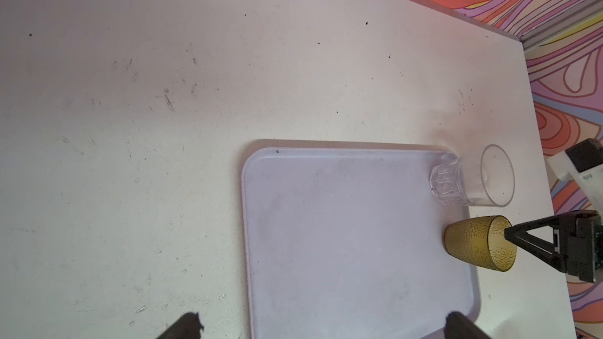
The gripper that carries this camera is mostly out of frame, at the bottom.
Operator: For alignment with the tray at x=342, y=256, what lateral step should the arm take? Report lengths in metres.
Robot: 0.03 to the right
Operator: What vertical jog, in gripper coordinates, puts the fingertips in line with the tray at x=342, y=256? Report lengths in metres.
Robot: 0.13 down
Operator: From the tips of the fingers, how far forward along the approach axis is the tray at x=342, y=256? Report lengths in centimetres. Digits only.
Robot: 19
